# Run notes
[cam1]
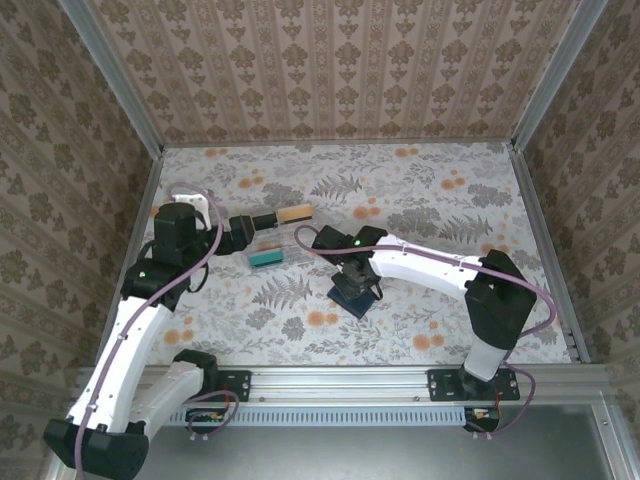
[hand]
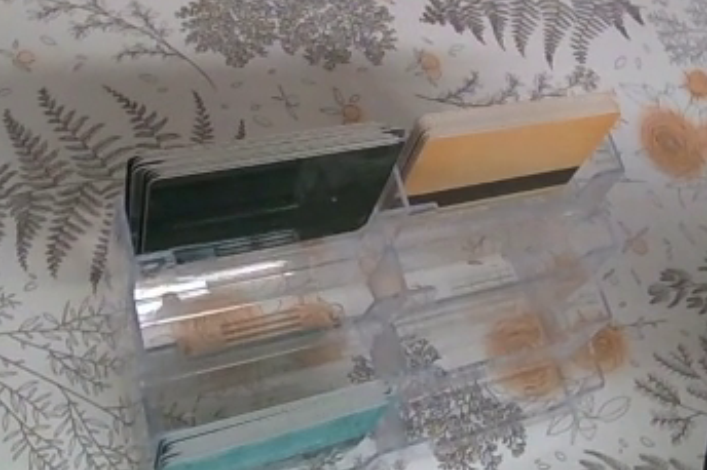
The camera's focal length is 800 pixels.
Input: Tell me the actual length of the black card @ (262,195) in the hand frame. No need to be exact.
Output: 9 cm
